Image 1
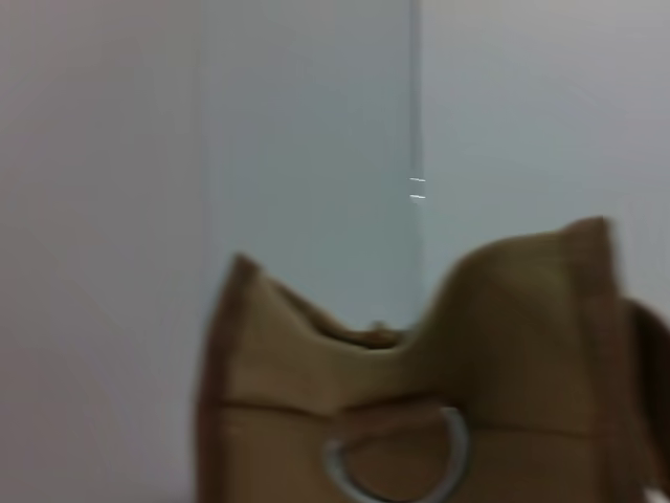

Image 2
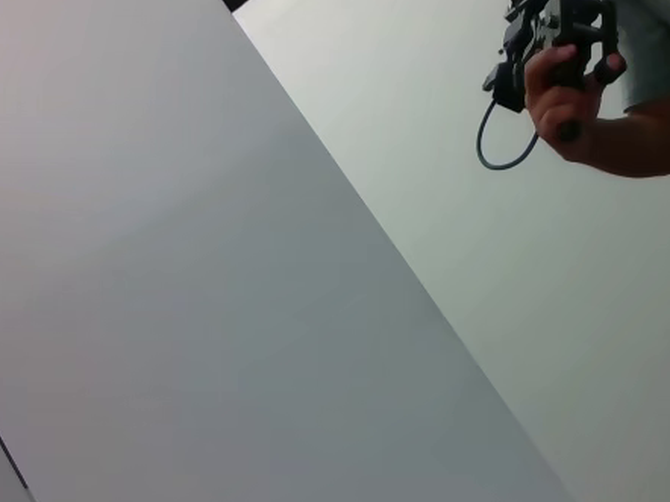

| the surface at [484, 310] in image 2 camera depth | 2.19m |
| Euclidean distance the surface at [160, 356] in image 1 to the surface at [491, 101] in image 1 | 0.57m |
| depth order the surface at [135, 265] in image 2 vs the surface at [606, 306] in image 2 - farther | The surface at [606, 306] in image 2 |
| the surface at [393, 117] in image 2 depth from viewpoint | 2.33m |
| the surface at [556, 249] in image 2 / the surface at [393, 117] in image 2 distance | 0.53m |
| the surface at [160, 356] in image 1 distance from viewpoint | 0.61m |
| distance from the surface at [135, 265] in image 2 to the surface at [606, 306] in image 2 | 1.51m |
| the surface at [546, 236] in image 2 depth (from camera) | 2.19m |
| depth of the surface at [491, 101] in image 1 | 0.89m |
